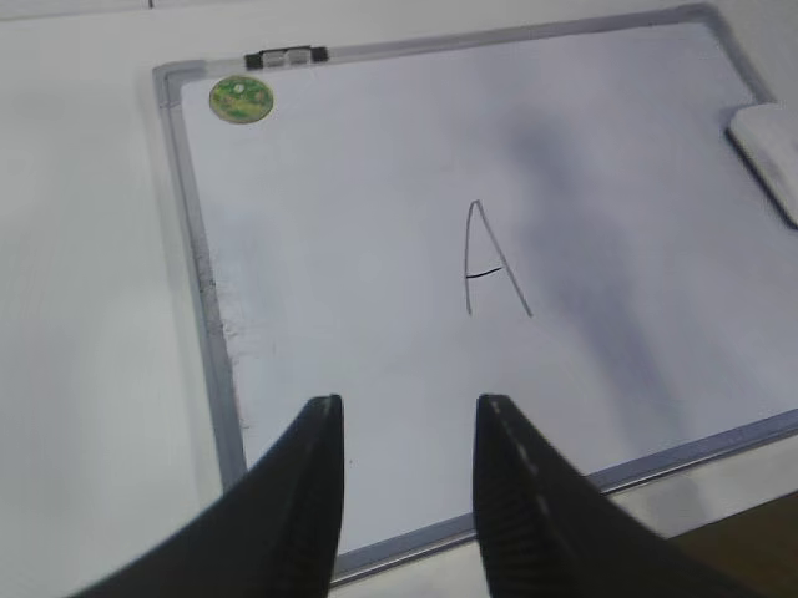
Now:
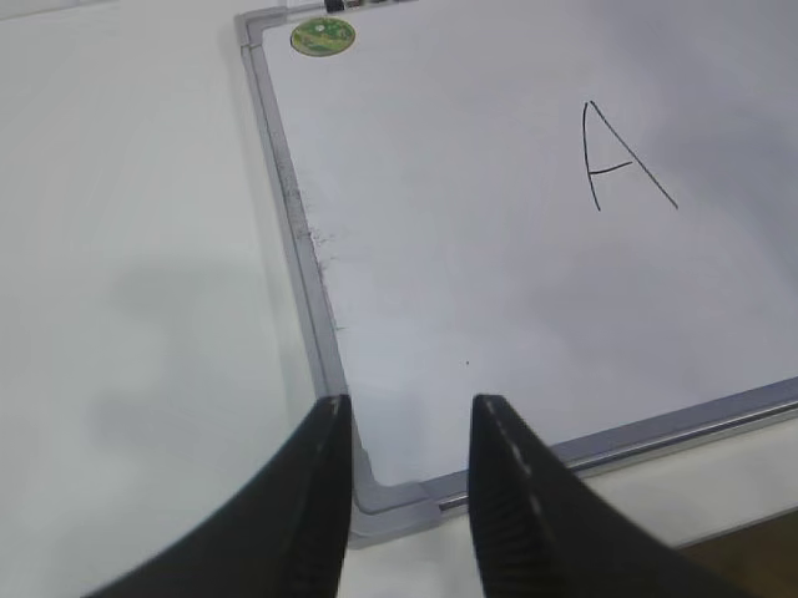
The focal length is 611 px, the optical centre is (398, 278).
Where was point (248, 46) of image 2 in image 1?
[167, 106]
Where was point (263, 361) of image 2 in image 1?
[178, 456]
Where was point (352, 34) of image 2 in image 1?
[270, 99]
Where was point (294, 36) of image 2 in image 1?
[213, 96]
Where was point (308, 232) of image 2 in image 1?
[221, 324]
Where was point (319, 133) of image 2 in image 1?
[234, 214]
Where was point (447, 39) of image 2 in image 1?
[358, 116]
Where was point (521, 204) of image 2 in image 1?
[409, 306]
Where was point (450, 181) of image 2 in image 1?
[351, 276]
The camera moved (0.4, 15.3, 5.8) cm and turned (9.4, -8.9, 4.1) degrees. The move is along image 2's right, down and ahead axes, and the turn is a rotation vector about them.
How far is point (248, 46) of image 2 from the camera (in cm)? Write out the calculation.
In image 1: (167, 106)
Lens distortion: small
Corrected for the turn = (167, 106) rotated by (-9.4, 8.9, -4.1) degrees = (268, 228)
Parallax in y = 228 - 46 = 182 px
Pixels from centre = 228 - 278 = -50 px
Depth = (focal length * move down - pixels from centre * move ahead) / parallax = (611 * 15.3 - (-50) * 5.8) / 182 = (9348.3 - (-290)) / 182 = 9638.3 / 182 = 53.0 cm
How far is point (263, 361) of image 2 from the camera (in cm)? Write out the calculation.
In image 1: (178, 456)
Lens distortion: small
Corrected for the turn = (178, 456) rotated by (-9.4, 8.9, -4.1) degrees = (287, 574)
Parallax in y = 574 - 361 = 213 px
Pixels from centre = 574 - 278 = 296 px
Depth = (focal length * move down - pixels from centre * move ahead) / parallax = (611 * 15.3 - 296 * 5.8) / 213 = (9348.3 - 1716.8) / 213 = 7631.5 / 213 = 35.8 cm
